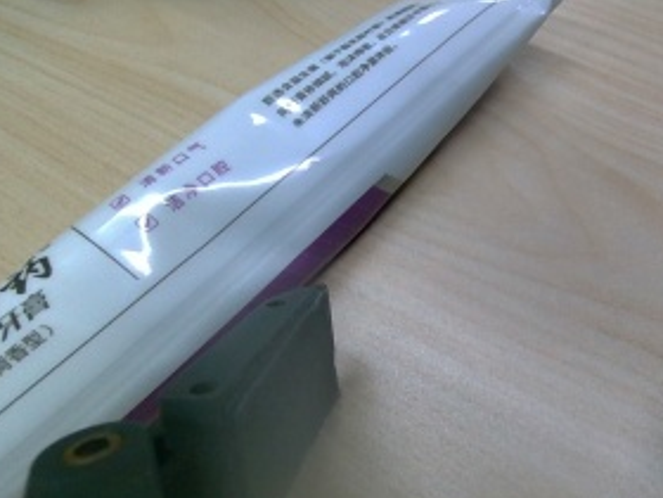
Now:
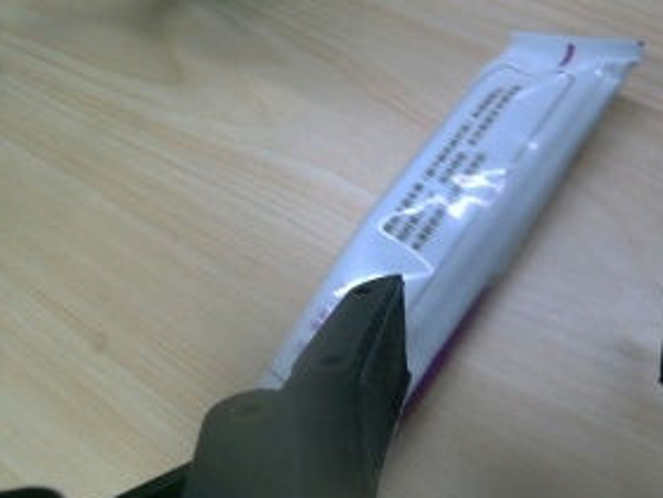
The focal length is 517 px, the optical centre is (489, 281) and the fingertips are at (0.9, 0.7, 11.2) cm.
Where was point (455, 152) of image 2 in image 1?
[361, 43]
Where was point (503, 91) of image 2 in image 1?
[421, 5]
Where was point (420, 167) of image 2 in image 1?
[317, 55]
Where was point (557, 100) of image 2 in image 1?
[474, 18]
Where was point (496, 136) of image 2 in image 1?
[406, 35]
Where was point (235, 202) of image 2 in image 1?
[105, 110]
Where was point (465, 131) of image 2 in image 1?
[375, 28]
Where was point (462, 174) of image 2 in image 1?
[365, 61]
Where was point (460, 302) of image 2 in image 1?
[343, 195]
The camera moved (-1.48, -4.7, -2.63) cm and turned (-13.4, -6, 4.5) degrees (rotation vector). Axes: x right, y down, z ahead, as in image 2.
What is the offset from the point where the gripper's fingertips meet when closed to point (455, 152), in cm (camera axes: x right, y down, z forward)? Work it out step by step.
In image 1: (361, 43)
Lens distortion: small
With the camera's turn undone = (361, 43) rotated by (13.4, 6, -4.5) degrees = (377, -105)
Shift in y = -105 − 152 = -257 px
Pixels from centre = -105 − 281 = -386 px
Depth = (focal length × move down − pixels from centre × move ahead) / shift = (517 × (-4.7) − (-386) × (-2.63)) / (-257) = (-2429.9 − 1015.18) / (-257) = -3445.08 / (-257) = 13.4 cm
Right of the camera = (x − centre x) × depth / focal length = (455 − 489) × 13.4 / 517 = -0.9 cm
Down from the camera = (y − centre y) × depth / focal length = (152 − 281) × 13.4 / 517 = -3.3 cm
Offset = (right, down, depth) − fingertips = (-0.9, -3.3, 13.4) − (0.9, 0.7, 11.2) = (-1.8, -4.0, 2.2) cm
If I closed now, would that point be between the fingertips? no
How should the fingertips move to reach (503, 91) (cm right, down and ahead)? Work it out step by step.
In image 1: (421, 5)
Lens distortion: small
With the camera's turn undone = (421, 5) rotated by (13.4, 6, -4.5) degrees = (439, -166)
Shift in y = -166 − 91 = -257 px
Pixels from centre = -166 − 281 = -447 px
Depth = (focal length × move down − pixels from centre × move ahead) / shift = (517 × (-4.7) − (-447) × (-2.63)) / (-257) = (-2429.9 − 1175.61) / (-257) = -3605.51 / (-257) = 14.0 cm
Right of the camera = (x − centre x) × depth / focal length = (503 − 489) × 14.0 / 517 = 0.4 cm
Down from the camera = (y − centre y) × depth / focal length = (91 − 281) × 14.0 / 517 = -5.1 cm
Offset = (right, down, depth) − fingertips = (0.4, -5.1, 14.0) − (0.9, 0.7, 11.2) = (-0.5, -5.8, 2.8) cm
If I closed now, would that point be between the fingertips? no
